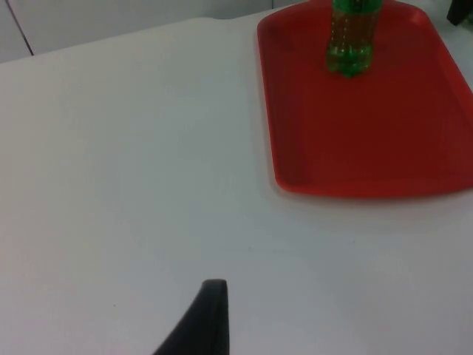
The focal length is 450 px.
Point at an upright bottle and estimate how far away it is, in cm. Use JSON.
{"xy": [352, 37], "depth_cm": 56.9}
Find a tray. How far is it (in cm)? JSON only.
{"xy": [384, 140], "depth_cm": 53.6}
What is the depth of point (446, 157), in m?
0.51
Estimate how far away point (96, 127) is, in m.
0.58
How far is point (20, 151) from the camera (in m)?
0.56
